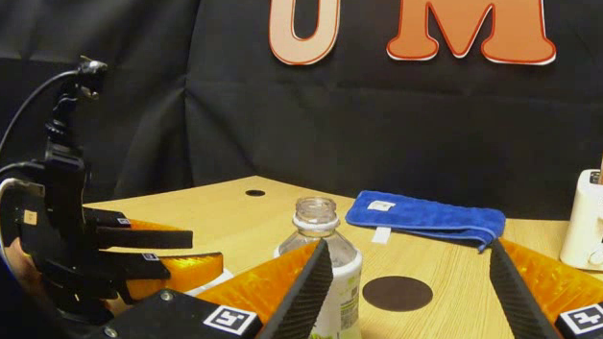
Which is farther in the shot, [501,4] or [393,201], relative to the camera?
[393,201]

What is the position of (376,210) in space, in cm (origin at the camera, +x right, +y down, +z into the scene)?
(15.1, 9.9, 61.7)

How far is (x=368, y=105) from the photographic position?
2.092ft

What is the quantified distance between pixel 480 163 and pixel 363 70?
33.8cm

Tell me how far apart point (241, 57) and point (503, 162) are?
2.534ft

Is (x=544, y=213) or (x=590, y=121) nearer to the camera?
(x=590, y=121)

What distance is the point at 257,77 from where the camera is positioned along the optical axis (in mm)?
828

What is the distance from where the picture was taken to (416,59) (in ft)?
1.761

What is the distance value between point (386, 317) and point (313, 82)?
593 millimetres

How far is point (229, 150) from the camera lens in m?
0.954

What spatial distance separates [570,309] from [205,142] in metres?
1.016

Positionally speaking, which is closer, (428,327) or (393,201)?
(428,327)

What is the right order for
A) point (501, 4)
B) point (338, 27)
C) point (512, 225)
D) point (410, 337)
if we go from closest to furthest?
point (410, 337) < point (501, 4) < point (512, 225) < point (338, 27)

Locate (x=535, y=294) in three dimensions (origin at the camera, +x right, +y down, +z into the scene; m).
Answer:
(0.076, 0.058, 0.079)

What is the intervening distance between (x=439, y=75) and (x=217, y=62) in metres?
0.701

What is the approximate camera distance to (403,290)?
1.252 feet

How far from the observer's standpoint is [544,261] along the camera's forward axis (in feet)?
0.311

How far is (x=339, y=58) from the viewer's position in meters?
0.651

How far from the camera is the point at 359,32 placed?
0.601 meters

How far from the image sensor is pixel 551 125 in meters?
0.408

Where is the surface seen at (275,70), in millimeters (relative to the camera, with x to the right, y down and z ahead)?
(-82, -290, 782)

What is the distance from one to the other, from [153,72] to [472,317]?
1106 mm

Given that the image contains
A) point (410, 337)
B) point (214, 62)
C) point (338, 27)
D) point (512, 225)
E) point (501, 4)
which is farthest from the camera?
point (214, 62)
